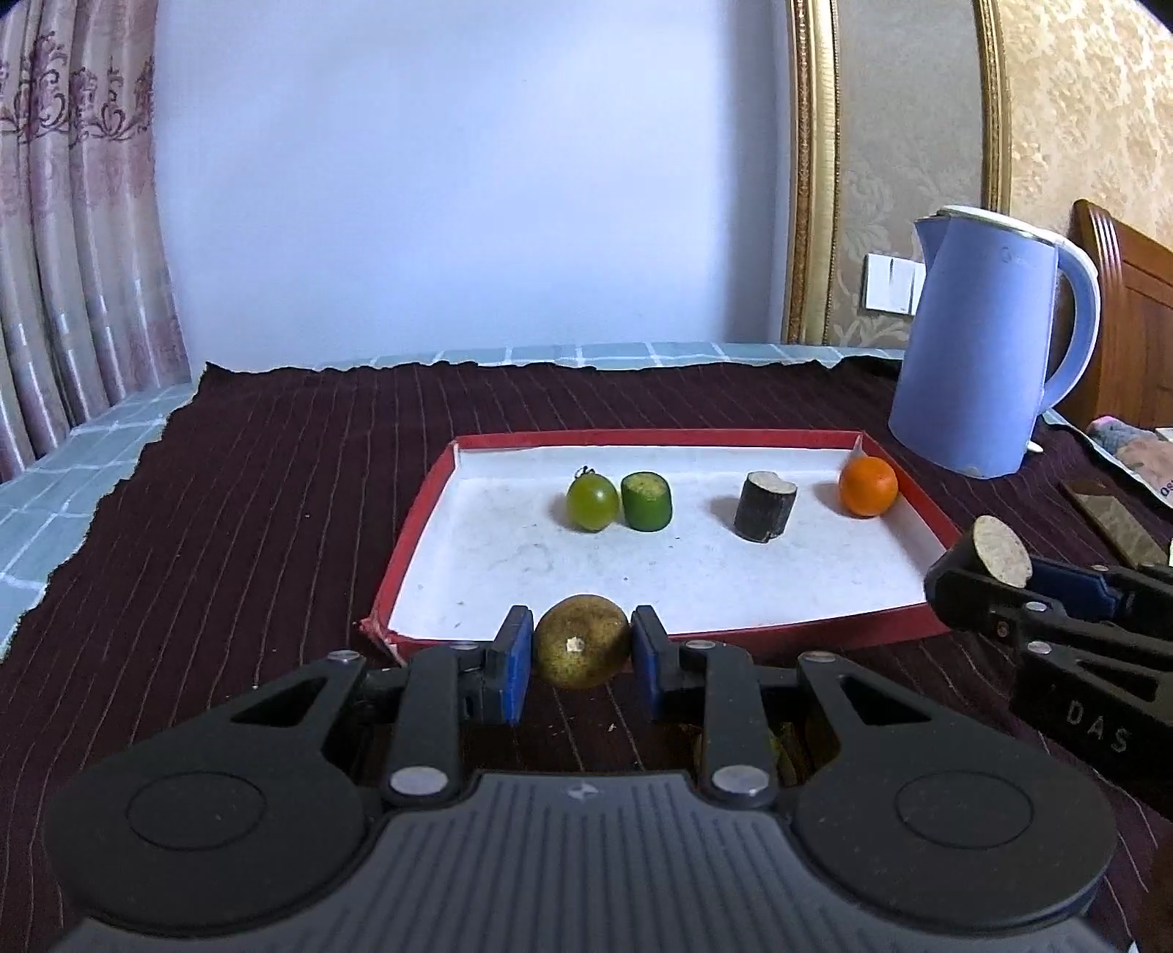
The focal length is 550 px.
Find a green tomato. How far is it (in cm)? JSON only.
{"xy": [592, 498], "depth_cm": 32.8}
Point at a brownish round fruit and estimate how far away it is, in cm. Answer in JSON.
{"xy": [584, 636], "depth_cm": 13.4}
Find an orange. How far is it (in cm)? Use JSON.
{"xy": [869, 487], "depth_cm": 33.1}
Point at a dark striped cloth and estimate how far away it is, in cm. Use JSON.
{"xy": [242, 550], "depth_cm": 32.0}
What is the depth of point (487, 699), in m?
0.101
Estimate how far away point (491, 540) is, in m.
0.333
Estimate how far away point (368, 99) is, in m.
0.712
